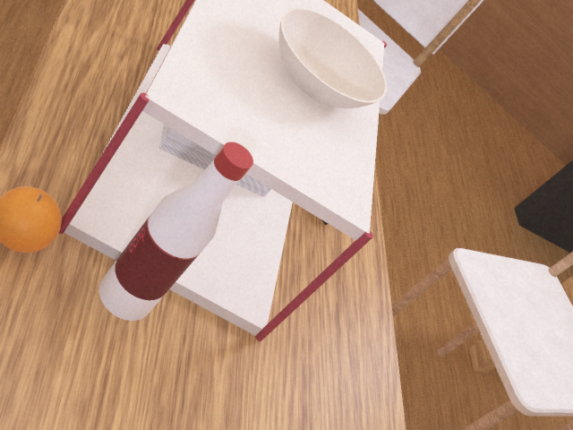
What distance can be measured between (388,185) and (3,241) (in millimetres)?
2175

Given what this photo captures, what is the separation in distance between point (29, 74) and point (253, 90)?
4.861ft

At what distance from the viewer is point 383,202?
2704 mm

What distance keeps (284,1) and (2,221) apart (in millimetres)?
447

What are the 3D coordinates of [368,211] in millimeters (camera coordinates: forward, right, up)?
(762, 83, 3)

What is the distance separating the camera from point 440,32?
2.350 meters

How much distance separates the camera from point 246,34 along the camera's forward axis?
2.759 feet

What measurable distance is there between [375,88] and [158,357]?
0.384m

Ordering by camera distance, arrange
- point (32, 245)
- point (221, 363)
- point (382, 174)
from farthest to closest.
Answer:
point (382, 174)
point (221, 363)
point (32, 245)

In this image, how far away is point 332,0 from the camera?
155.3 centimetres

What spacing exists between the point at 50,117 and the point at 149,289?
0.280m

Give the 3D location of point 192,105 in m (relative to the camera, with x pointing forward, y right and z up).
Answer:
(0.703, -0.088, 0.102)

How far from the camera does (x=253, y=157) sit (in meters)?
0.708

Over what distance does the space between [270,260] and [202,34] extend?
290 mm

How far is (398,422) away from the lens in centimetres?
90.6

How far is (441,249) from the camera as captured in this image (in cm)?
273.5

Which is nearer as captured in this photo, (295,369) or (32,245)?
(32,245)

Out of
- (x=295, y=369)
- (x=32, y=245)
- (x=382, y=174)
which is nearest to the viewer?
(x=32, y=245)

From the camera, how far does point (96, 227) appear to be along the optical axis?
0.803 metres

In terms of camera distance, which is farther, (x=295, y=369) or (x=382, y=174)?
(x=382, y=174)

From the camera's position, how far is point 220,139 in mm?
696

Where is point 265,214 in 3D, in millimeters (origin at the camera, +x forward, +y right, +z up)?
(978, -27, 1)
